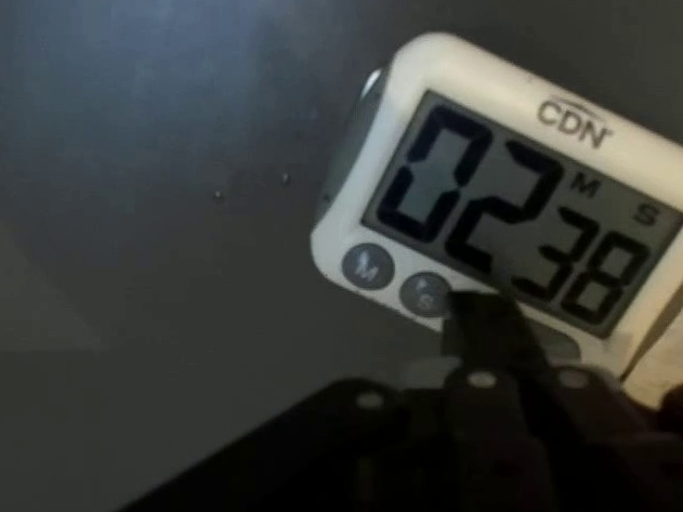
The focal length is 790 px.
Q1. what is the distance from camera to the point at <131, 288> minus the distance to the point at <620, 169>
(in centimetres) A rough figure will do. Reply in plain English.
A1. Roughly 5 cm farther from the camera.

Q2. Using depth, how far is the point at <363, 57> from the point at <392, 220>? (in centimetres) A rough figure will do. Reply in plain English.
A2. approx 4 cm

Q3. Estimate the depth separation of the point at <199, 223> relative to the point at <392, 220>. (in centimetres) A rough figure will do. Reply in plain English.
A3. Approximately 3 cm.

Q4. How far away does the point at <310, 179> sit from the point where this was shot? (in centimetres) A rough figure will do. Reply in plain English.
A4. Estimated at 21 cm.

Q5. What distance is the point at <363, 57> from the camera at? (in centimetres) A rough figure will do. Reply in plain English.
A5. Roughly 20 cm from the viewpoint.

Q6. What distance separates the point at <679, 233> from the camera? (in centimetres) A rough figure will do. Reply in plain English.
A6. It's roughly 17 cm from the lens.

